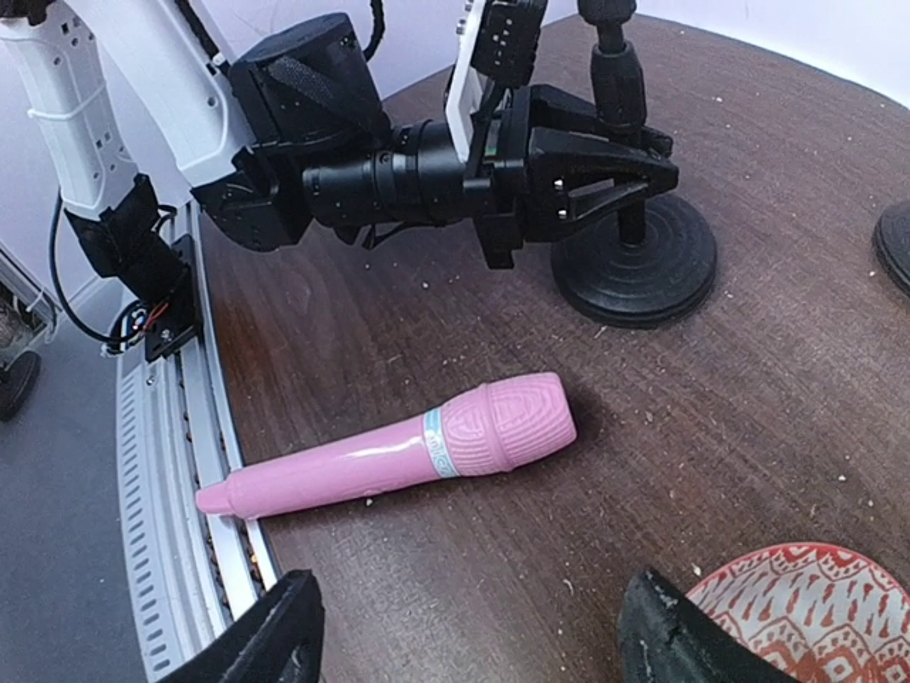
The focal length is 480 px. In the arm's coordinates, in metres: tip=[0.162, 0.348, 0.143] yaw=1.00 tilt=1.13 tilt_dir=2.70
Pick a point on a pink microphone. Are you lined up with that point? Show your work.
Pink microphone: pixel (504, 426)
Going straight down, the gripper lands at: (550, 637)
Offset right in the picture ≈ -0.008 m
Offset up in the picture ≈ 0.091 m
Picture right, in the arm's axes = (cos(yaw), sin(yaw)) = (cos(1.00), sin(1.00)) = (0.540, 0.841)
Picture up, in the arm's axes = (-sin(yaw), cos(yaw)) = (-0.841, 0.540)
Move = offset right × picture right + offset up × picture up = -0.008 × (0.540, 0.841) + 0.091 × (-0.841, 0.540) = (-0.081, 0.042) m
New position = tip + move = (0.162, 0.348) + (-0.081, 0.042) = (0.081, 0.390) m
Length of the move = √((-0.081)² + 0.042²) = 0.091 m
Lined up (within 0.02 m)? 0.091 ≥ 0.02, so no
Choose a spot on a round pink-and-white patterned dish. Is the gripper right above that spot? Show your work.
Round pink-and-white patterned dish: pixel (814, 608)
Going straight down, the gripper lands at: (550, 637)
Offset right in the picture ≈ 0.114 m
Offset up in the picture ≈ -0.013 m (measured in the arm's xy plane; from this camera angle, the point appears above the landing spot)
Picture right, in the arm's axes = (cos(yaw), sin(yaw)) = (cos(1.00), sin(1.00)) = (0.540, 0.841)
Picture up, in the arm's axes = (-sin(yaw), cos(yaw)) = (-0.841, 0.540)
Move = offset right × picture right + offset up × picture up = 0.114 × (0.540, 0.841) + (-0.013) × (-0.841, 0.540) = (0.072, 0.089) m
New position = tip + move = (0.162, 0.348) + (0.072, 0.089) = (0.234, 0.437) m
Length of the move = √(0.072² + 0.089²) = 0.114 m
Lined up (within 0.02 m)? 0.114 ≥ 0.02, so no
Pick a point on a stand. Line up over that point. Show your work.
Stand: pixel (640, 269)
Going straight down, the gripper lands at: (550, 637)
Offset right in the picture ≈ 0.079 m
Offset up in the picture ≈ 0.191 m
Picture right, in the arm's axes = (cos(yaw), sin(yaw)) = (cos(1.00), sin(1.00)) = (0.540, 0.841)
Picture up, in the arm's axes = (-sin(yaw), cos(yaw)) = (-0.841, 0.540)
Move = offset right × picture right + offset up × picture up = 0.079 × (0.540, 0.841) + 0.191 × (-0.841, 0.540) = (-0.118, 0.170) m
New position = tip + move = (0.162, 0.348) + (-0.118, 0.170) = (0.044, 0.518) m
Length of the move = √((-0.118)² + 0.170²) = 0.207 m
Lined up before the move (within 0.02 m)? 0.207 ≥ 0.02, so no
